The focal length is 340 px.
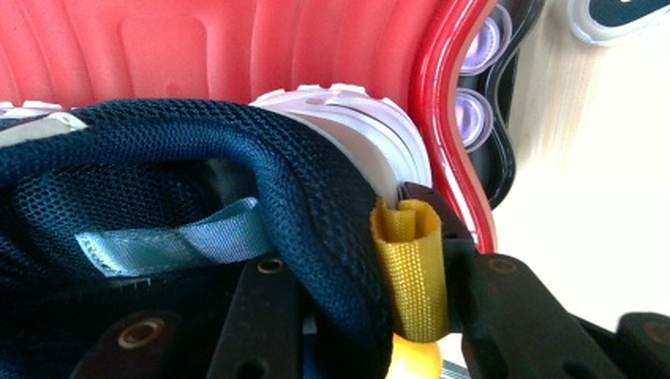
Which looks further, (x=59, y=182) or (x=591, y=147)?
(x=591, y=147)

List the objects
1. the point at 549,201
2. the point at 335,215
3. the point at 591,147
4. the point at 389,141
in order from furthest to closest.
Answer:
the point at 549,201, the point at 591,147, the point at 389,141, the point at 335,215

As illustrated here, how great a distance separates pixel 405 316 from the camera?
0.074 m

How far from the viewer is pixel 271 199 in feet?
0.257

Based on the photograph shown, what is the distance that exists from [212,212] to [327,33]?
99 millimetres

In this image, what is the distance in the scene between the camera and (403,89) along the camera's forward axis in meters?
0.155

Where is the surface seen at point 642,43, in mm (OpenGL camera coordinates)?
(308, 147, -343)

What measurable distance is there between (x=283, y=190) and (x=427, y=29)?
0.358 ft

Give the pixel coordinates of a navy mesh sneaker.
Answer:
(237, 182)

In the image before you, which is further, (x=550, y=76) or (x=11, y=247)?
(x=550, y=76)

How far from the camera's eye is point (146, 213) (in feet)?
0.285

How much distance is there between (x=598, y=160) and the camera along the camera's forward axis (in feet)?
1.261

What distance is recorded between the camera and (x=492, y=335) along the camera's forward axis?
0.057 metres

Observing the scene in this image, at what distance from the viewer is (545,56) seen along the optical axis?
0.382 metres

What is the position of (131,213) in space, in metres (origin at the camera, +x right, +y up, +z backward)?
(-0.051, -0.006, -0.086)

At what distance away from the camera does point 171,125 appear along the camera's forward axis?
0.080 metres

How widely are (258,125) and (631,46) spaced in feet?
1.426

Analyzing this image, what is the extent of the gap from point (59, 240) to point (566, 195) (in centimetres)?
47.3
